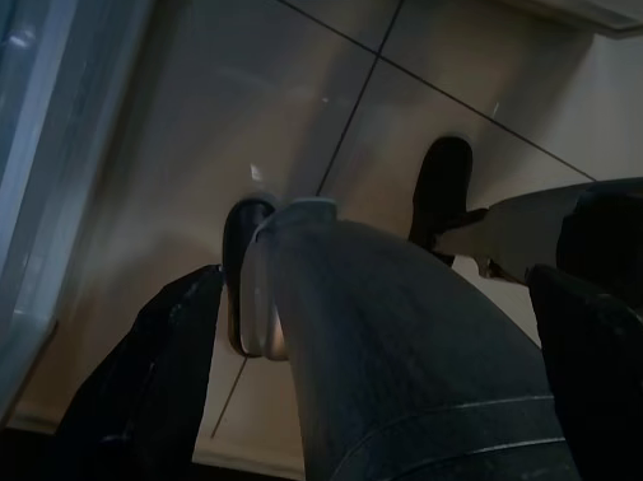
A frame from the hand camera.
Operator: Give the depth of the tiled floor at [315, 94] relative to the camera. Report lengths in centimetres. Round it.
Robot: About 60 cm.
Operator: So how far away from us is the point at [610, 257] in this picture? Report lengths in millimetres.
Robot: Approximately 325 mm.
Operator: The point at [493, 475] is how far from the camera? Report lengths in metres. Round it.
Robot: About 0.10 m.
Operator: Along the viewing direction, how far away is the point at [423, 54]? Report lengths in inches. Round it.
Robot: Estimated at 25 in.
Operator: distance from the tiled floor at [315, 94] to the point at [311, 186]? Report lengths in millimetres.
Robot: Roughly 107 mm.
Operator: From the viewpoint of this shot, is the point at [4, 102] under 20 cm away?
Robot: No
